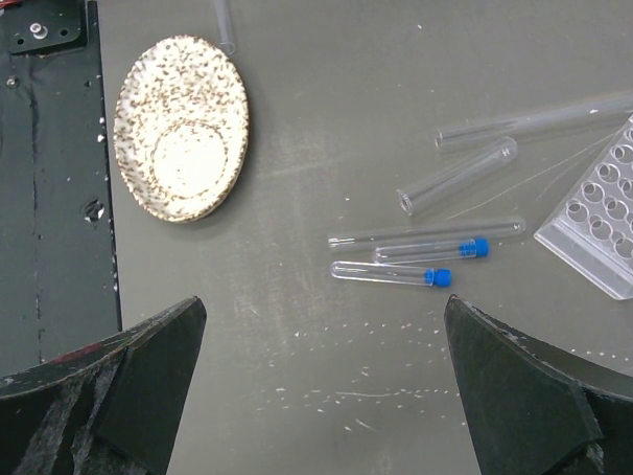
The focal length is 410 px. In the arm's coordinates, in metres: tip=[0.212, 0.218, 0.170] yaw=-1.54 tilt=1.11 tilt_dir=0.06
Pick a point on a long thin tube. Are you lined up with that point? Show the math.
Long thin tube: at (497, 227)
Going straight down, the gripper lands at: (334, 331)
Offset right in the picture ≈ 0.123 m
Offset up in the picture ≈ 0.078 m
Picture right, in the arm's axes = (cos(yaw), sin(yaw)) = (cos(-1.54), sin(-1.54)) = (0.031, -1.000)
Picture up, in the arm's axes = (-sin(yaw), cos(yaw)) = (1.000, 0.031)
Move = offset right · picture right + offset up · picture up = 0.123 · (0.031, -1.000) + 0.078 · (1.000, 0.031) = (0.082, -0.121) m
Target = tip + move = (0.212, 0.218) + (0.082, -0.121) = (0.294, 0.097) m
Distance to move = √(0.082² + (-0.121)²) = 0.146 m
Lined up (within 0.02 m)? 0.146 ≥ 0.02, so no
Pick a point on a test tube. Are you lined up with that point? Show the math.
Test tube: at (432, 188)
Going straight down, the gripper lands at: (334, 331)
Offset right in the picture ≈ 0.075 m
Offset up in the picture ≈ 0.111 m
Picture right, in the arm's axes = (cos(yaw), sin(yaw)) = (cos(-1.54), sin(-1.54)) = (0.031, -1.000)
Picture up, in the arm's axes = (-sin(yaw), cos(yaw)) = (1.000, 0.031)
Move = offset right · picture right + offset up · picture up = 0.075 · (0.031, -1.000) + 0.111 · (1.000, 0.031) = (0.113, -0.072) m
Target = tip + move = (0.212, 0.218) + (0.113, -0.072) = (0.325, 0.146) m
Distance to move = √(0.113² + (-0.072)²) = 0.134 m
Lined up (within 0.02 m)? 0.134 ≥ 0.02, so no
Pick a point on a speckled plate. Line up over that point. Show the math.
Speckled plate: at (182, 107)
Going straight down, the gripper lands at: (334, 331)
Offset right in the picture ≈ -0.131 m
Offset up in the picture ≈ 0.185 m
Picture right, in the arm's axes = (cos(yaw), sin(yaw)) = (cos(-1.54), sin(-1.54)) = (0.031, -1.000)
Picture up, in the arm's axes = (-sin(yaw), cos(yaw)) = (1.000, 0.031)
Move = offset right · picture right + offset up · picture up = -0.131 · (0.031, -1.000) + 0.185 · (1.000, 0.031) = (0.181, 0.137) m
Target = tip + move = (0.212, 0.218) + (0.181, 0.137) = (0.393, 0.355) m
Distance to move = √(0.181² + 0.137²) = 0.227 m
Lined up before moving (within 0.02 m)? 0.227 ≥ 0.02, so no
